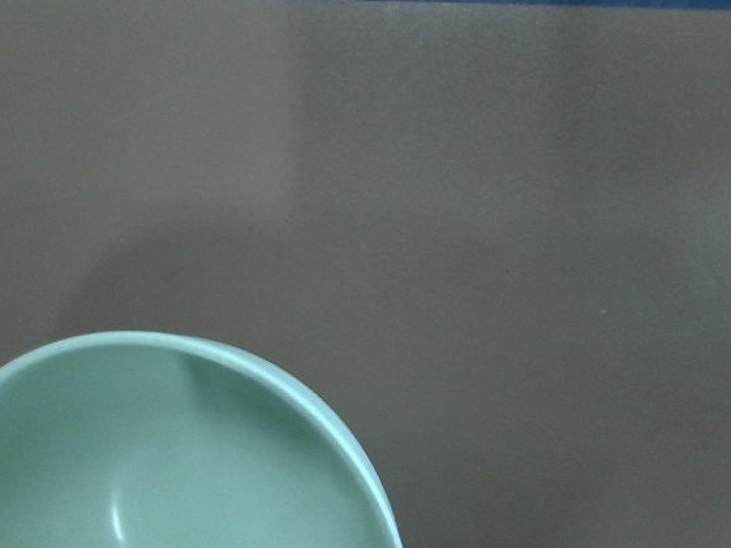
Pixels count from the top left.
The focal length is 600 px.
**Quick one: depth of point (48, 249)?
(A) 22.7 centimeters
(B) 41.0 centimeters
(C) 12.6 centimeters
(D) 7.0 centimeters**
A

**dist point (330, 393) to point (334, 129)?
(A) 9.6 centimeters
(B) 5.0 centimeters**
A

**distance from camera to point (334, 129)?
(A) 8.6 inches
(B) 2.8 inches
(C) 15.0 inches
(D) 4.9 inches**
A

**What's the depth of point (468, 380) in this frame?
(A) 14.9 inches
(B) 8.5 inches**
B

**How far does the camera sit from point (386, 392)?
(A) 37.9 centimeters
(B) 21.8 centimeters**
B

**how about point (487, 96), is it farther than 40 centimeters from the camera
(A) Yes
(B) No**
B

